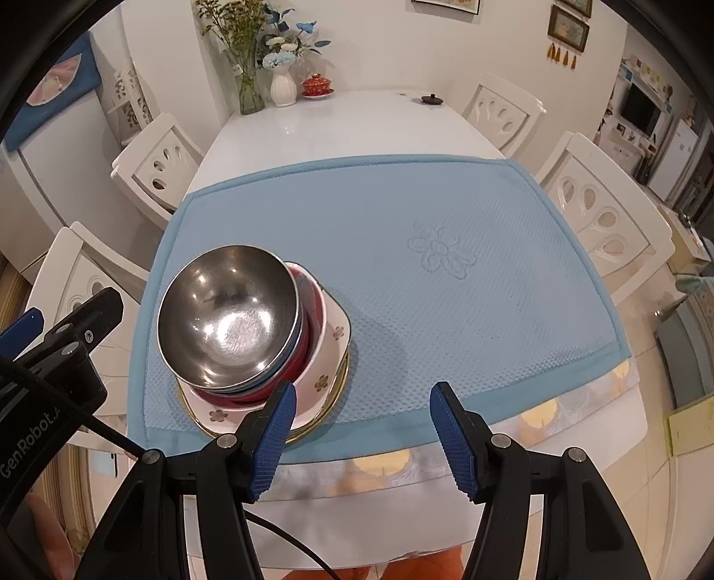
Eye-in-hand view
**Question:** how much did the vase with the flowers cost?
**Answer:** i can't tell the price of a vase from a photo.

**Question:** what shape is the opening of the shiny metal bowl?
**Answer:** it's round.

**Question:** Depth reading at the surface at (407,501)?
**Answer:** 22.6 cm

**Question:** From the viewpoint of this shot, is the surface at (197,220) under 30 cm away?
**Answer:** Nope

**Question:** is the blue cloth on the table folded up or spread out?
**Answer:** it's spread out flat over the table.

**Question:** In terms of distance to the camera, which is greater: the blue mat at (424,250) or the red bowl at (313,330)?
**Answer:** The blue mat

